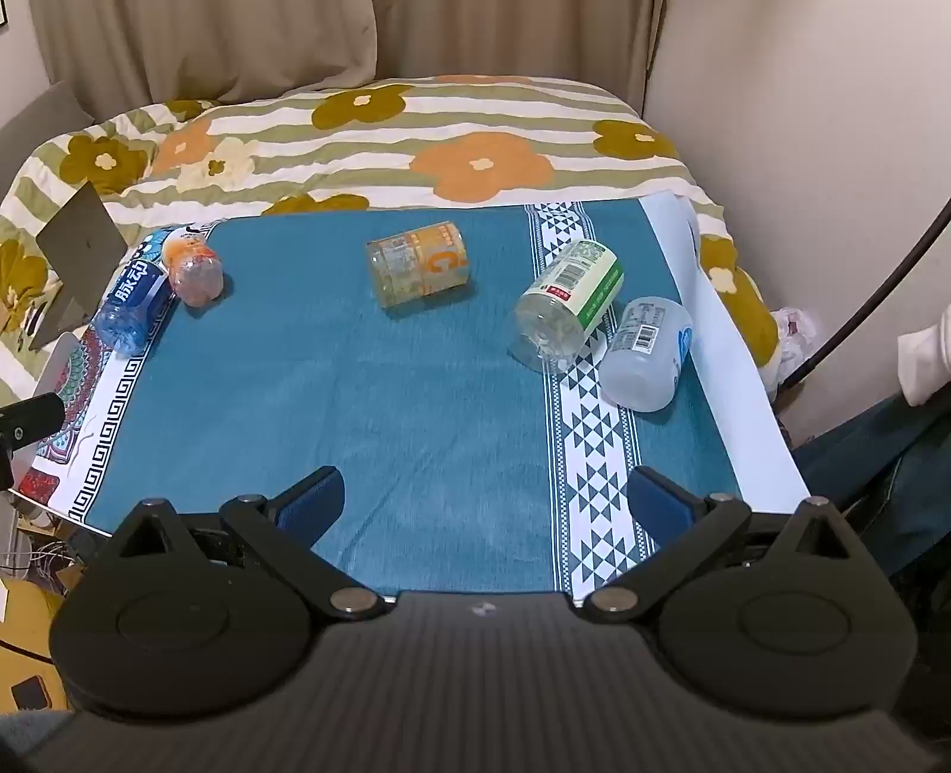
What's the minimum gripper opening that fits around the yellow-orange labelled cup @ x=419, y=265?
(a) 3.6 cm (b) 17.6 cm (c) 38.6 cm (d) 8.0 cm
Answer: d
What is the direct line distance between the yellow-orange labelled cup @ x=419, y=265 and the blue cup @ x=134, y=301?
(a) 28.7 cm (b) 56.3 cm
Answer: a
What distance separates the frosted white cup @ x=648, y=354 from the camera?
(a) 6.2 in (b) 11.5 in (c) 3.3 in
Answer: b
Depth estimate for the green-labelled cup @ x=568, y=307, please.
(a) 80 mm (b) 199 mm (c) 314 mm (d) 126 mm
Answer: c
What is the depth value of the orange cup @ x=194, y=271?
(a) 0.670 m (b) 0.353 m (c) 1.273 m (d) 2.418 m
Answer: b
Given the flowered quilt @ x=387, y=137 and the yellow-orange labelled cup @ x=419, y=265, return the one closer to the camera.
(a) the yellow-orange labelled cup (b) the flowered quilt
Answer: a
